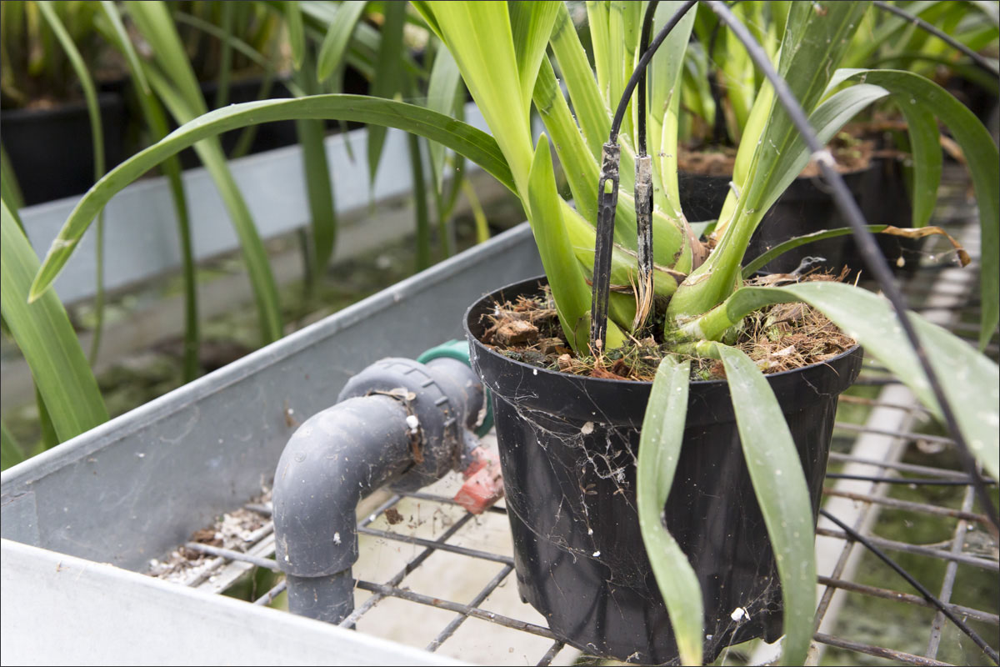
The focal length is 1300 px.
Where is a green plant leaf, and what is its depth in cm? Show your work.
Location: (263, 114)
Opposite edges: (63, 226), (487, 134)
Apparent size = √((487 - 63)² + (226 - 134)²) = 434 px
Actual size ≈ 20.2 cm
Distance = focal length · actual size / apparent size = 1300 · 20.2 / 434 = 60.5 cm
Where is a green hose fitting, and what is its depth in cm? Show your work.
Location: (464, 358)
Opposite edges: (442, 343), (492, 427)
Apparent size = √((492 - 442)² + (427 - 343)²) = 98 px
Actual size ≈ 6.3 cm
Distance = focal length · actual size / apparent size = 1300 · 6.3 / 98 = 83.6 cm
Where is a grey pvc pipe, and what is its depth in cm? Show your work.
Location: (364, 466)
Opposite edges: (288, 604), (446, 358)
Apparent size = √((446 - 288)² + (604 - 358)²) = 292 px
Actual size ≈ 16.2 cm
Distance = focal length · actual size / apparent size = 1300 · 16.2 / 292 = 72.1 cm
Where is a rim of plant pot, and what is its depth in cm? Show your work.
Location: (616, 383)
Opposite edges: (466, 332), (859, 350)
Apparent size = √((859 - 466)² + (350 - 332)²) = 393 px
Actual size ≈ 18.3 cm
Distance = focal length · actual size / apparent size = 1300 · 18.3 / 393 = 60.5 cm
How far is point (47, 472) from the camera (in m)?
0.694
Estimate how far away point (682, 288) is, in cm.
66.9
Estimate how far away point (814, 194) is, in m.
1.072
